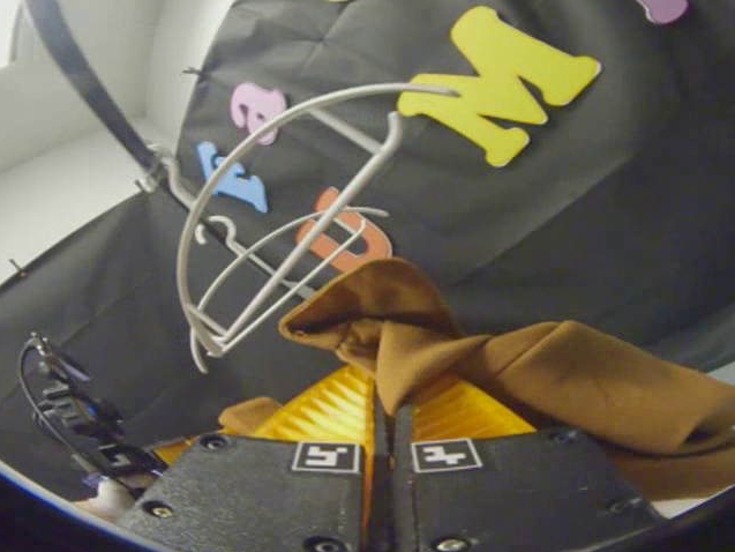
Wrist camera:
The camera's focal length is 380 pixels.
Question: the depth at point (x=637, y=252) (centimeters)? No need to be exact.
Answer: Estimated at 60 cm.

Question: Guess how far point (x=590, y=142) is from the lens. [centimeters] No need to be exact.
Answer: Estimated at 53 cm.

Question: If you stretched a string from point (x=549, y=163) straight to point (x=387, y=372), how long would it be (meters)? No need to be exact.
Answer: Best guess: 0.65 m.

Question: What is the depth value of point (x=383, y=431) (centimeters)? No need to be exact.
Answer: Approximately 9 cm.

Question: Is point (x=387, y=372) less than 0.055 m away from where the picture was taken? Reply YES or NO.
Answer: NO.

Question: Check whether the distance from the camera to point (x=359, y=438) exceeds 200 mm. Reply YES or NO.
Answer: NO.

